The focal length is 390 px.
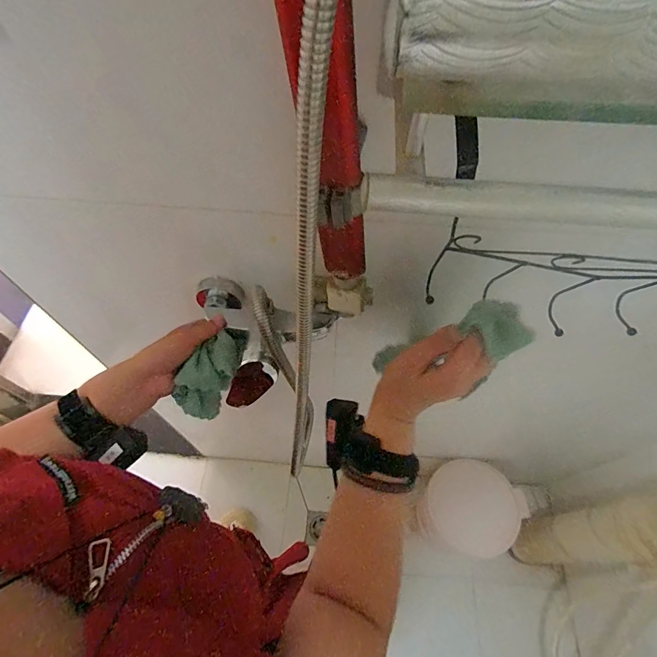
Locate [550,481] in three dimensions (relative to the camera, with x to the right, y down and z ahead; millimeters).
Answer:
(738, 507, 1305)

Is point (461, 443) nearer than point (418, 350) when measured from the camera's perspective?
No

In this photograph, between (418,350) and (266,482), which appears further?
(266,482)

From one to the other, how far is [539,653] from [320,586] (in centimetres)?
125.3

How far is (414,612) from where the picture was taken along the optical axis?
1.38m

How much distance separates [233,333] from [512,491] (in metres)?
1.01

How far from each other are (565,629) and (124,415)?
54.38 inches

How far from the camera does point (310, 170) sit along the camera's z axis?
0.692 ft

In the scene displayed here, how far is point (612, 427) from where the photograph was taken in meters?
1.01

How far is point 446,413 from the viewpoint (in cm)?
128.1

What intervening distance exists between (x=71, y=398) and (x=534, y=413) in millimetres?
1150

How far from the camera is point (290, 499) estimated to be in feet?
4.61

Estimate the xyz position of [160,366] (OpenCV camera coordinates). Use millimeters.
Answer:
(-191, 43, 448)

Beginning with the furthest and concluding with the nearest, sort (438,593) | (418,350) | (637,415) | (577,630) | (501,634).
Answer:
(438,593), (501,634), (577,630), (637,415), (418,350)

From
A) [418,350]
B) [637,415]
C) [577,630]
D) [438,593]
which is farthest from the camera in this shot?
[438,593]

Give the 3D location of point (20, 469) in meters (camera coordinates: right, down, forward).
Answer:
(-0.214, 0.098, 0.273)

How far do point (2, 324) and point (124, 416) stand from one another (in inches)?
69.68

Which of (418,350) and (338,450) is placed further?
(338,450)

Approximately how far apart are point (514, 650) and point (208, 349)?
1.40m

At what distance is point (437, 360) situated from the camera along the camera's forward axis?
0.34m

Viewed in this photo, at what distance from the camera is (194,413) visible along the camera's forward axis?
1.538 ft

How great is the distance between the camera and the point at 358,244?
0.36 metres

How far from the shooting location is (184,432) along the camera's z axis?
1142 mm
